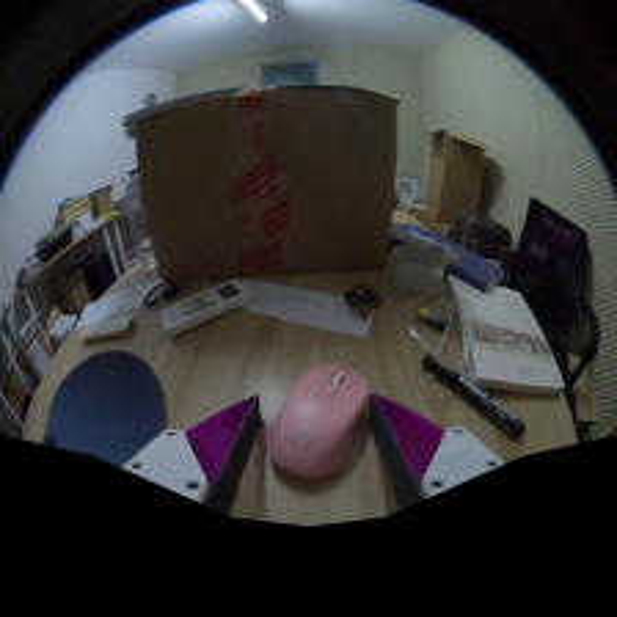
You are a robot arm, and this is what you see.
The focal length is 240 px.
Question: Range to point (494, 260)? Use a full sentence.
Answer: From where the picture was taken, point (494, 260) is about 1292 mm away.

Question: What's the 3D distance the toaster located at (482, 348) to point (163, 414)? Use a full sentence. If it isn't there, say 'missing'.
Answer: missing

Question: Locate a pink mouse with one point. If it isn't there, say 'missing'.
Answer: (320, 422)

